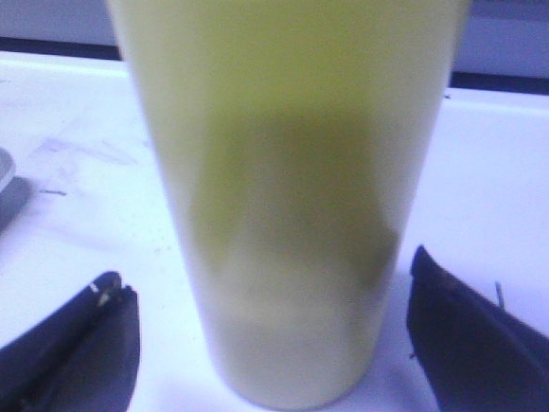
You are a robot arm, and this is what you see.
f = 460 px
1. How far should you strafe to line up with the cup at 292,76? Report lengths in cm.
0.2 cm to the right
